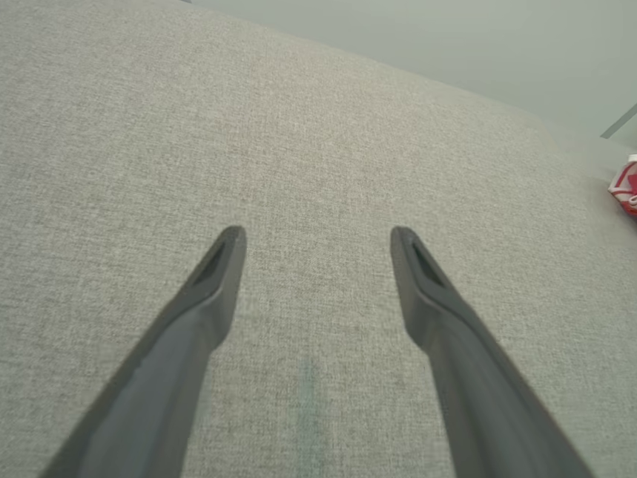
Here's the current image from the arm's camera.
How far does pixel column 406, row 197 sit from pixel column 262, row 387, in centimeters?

14.3

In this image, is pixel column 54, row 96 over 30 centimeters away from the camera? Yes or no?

No

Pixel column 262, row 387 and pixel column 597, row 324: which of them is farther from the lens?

pixel column 597, row 324

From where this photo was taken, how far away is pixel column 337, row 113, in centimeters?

26.1

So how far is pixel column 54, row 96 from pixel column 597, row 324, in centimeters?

34.5

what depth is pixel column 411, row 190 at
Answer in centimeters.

23.6

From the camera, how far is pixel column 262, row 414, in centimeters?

14.3

